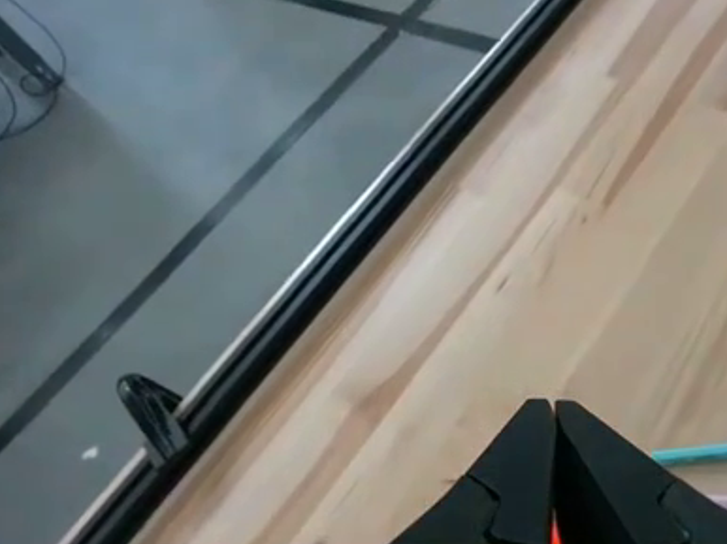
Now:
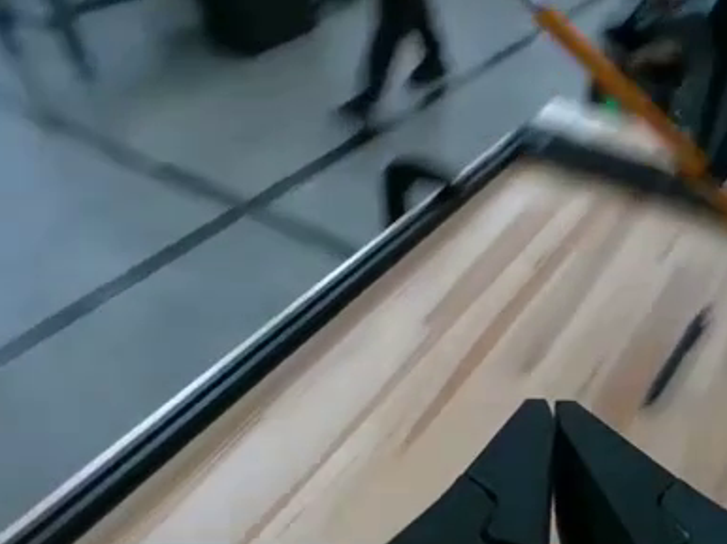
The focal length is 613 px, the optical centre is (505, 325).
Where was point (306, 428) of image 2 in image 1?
[499, 198]
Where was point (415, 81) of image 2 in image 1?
out of view
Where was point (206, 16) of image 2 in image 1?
out of view
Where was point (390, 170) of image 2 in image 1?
out of view
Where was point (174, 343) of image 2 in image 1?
[360, 172]
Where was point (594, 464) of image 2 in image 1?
on the gripper
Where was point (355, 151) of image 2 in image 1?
out of view
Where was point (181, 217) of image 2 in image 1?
[342, 47]
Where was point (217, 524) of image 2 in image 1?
[431, 292]
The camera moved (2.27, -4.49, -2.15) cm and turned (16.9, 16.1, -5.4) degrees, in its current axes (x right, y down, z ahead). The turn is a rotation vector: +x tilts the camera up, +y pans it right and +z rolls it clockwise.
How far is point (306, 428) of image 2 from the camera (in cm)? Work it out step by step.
Same point in image 1: (499, 198)
Lens distortion: small
Without the rotation = (499, 198) rotated by (-16.9, -16.1, 5.4) degrees = (326, 372)
Disparity in y = 372 - 428 = -56 px
Pixels from centre = 372 - 325 = 47 px
Depth = (focal length × move down - pixels from centre × move ahead) / disparity = (613 × (-4.49) - 47 × (-2.15)) / (-56) = (-2752.37 - (-101.05)) / (-56) = -2651.32 / (-56) = 47.3 cm
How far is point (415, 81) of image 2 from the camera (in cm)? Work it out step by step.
Same point in image 1: out of view, so can't triangulate
Depth ≈ 319.1 cm
